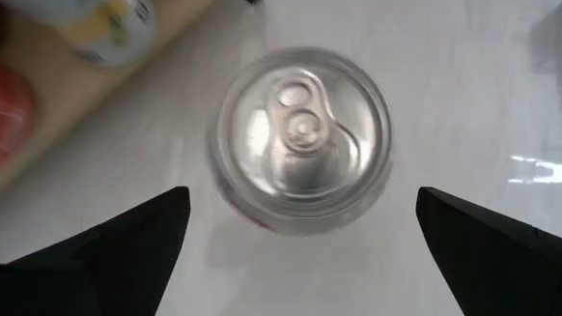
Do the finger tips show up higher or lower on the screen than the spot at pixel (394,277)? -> Higher.
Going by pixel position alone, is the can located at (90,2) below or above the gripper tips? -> Above.
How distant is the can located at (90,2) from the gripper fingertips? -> 12.2 centimeters.
